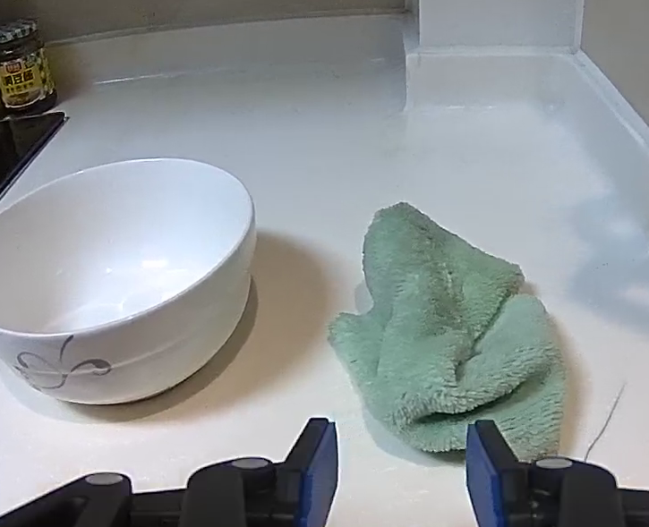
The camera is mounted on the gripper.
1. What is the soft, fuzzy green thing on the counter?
It is a crumpled green cloth.
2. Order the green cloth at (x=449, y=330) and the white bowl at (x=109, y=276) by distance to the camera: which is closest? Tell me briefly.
Closer: the green cloth
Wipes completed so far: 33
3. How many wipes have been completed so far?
So far, 33 wipes have been completed.
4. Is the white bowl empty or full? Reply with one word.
Empty
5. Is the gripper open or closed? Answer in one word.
Open
